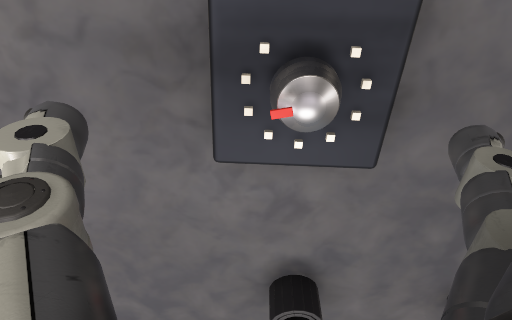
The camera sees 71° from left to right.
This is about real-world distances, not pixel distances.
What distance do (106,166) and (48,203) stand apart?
0.237m

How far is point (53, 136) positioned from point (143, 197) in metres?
0.219

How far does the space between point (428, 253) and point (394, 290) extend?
0.067 metres

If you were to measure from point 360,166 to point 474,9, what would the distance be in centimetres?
13.1

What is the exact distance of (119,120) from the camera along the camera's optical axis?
0.962ft

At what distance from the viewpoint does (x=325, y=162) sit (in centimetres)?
27.7

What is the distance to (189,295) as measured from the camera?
424 mm

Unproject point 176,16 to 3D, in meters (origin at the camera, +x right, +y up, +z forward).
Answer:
(-0.055, 0.099, 0.247)

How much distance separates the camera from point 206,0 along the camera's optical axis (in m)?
0.241

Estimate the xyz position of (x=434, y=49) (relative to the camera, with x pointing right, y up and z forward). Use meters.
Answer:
(0.129, 0.080, 0.257)

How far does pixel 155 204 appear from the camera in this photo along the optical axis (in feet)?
1.130

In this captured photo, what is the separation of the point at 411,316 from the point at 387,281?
0.080m

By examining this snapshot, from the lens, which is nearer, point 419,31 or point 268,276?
point 419,31

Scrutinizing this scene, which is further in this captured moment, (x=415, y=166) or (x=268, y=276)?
(x=268, y=276)

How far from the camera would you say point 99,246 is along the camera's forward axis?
0.379 m

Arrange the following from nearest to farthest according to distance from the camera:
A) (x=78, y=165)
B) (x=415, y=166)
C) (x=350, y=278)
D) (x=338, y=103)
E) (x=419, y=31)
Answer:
1. (x=78, y=165)
2. (x=338, y=103)
3. (x=419, y=31)
4. (x=415, y=166)
5. (x=350, y=278)

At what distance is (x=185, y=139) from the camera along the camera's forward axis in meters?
0.303

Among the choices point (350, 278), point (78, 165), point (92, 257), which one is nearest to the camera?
point (92, 257)

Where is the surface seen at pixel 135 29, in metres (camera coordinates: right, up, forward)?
(-0.085, 0.092, 0.252)

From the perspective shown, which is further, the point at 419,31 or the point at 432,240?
the point at 432,240

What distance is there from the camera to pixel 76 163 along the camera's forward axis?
127 millimetres

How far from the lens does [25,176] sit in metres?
0.105

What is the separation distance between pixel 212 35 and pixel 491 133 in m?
0.162
